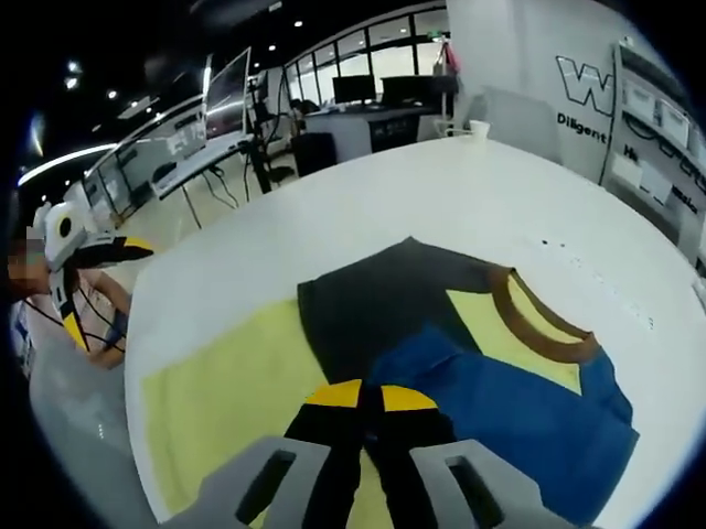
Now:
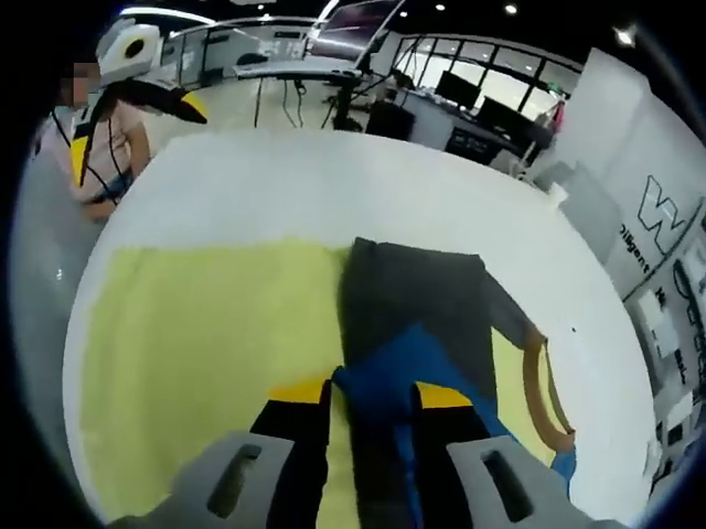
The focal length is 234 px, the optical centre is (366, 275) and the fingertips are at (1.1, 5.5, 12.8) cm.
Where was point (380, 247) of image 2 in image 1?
[317, 282]
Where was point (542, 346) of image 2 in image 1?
[509, 277]
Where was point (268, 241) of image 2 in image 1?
[243, 318]
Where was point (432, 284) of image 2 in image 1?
[373, 286]
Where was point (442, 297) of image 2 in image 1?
[386, 290]
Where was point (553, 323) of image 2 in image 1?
[517, 249]
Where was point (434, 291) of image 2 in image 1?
[376, 291]
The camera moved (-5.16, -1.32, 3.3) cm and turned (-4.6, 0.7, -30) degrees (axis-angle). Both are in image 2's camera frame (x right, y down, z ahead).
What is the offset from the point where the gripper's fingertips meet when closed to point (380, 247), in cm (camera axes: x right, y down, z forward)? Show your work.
Same point in image 1: (317, 282)
Lens distortion: small
Corrected for the turn = (317, 282) rotated by (4.6, -0.7, 30) degrees = (322, 238)
Disparity in x = 322 − 380 = -58 px
Pixels from centre = 322 − 366 = -44 px
Depth = (focal length × move right − pixels from centre × move ahead) ÷ disparity = (234 × (-5.16) − (-44) × 3.3) ÷ (-58) = (-1207.44 − (-145.2)) ÷ (-58) = -1062.24 ÷ (-58) = 18.3 cm
Right of the camera = (x − centre x) × depth ÷ focal length = (380 − 366) × 18.3 ÷ 234 = 1.1 cm
Down from the camera = (y − centre y) × depth ÷ focal length = (247 − 275) × 18.3 ÷ 234 = -2.2 cm
From the fingertips = (right, down, depth) − fingertips = (1.1, -2.2, 18.3) − (1.1, 5.5, 12.8) = (0.0, -7.7, 5.5) cm
Between the fingers? no
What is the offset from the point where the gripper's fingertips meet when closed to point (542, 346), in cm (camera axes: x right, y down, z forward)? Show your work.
Same point in image 1: (509, 277)
Lens distortion: too large to triangulate
Depth by eye ≈ 18.2 cm
Right of the camera ≈ 18.0 cm
Down from the camera ≈ 7.4 cm
From the fingertips = (right, down, depth) − fingertips = (18.0, 7.4, 18.2) − (1.1, 5.5, 12.8) = (16.9, 1.9, 5.4) cm
Between the fingers? no
